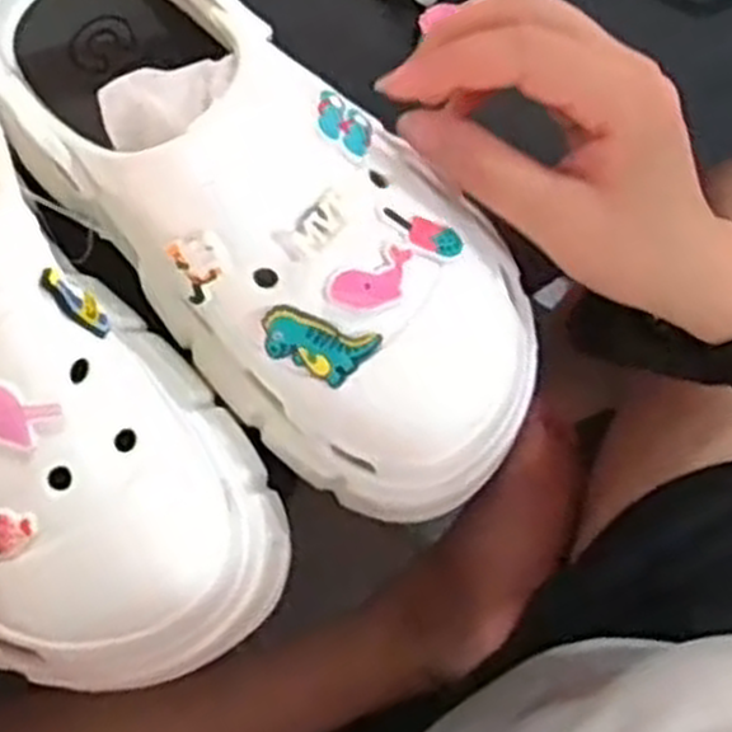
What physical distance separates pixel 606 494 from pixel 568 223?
388mm

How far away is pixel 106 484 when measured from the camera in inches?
12.17

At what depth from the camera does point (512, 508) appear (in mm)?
693

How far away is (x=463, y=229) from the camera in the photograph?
33.5cm

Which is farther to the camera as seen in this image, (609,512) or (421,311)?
(609,512)

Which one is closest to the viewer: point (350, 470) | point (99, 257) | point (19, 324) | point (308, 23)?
point (19, 324)

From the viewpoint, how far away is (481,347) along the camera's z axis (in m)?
0.326

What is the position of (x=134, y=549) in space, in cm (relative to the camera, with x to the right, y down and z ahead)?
(-7.0, 5.5, 31.1)

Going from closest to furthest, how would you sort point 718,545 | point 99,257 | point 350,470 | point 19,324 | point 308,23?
point 19,324 < point 350,470 < point 99,257 < point 308,23 < point 718,545

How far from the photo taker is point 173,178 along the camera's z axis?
0.295 meters

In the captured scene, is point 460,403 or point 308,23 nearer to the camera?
point 460,403

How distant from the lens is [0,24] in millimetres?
355

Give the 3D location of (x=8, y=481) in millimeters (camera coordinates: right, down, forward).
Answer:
(-107, 34, 304)

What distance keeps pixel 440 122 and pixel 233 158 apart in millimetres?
70

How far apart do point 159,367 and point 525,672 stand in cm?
34.2

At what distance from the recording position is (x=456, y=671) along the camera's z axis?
0.661m

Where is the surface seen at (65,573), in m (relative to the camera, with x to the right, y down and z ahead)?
(-0.090, 0.062, 0.308)

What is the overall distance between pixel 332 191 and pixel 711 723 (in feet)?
0.674

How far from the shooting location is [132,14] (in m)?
0.368

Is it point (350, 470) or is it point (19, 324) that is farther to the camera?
point (350, 470)

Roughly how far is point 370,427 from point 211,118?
107 mm

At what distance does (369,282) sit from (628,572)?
0.415 m

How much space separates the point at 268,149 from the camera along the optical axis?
300mm
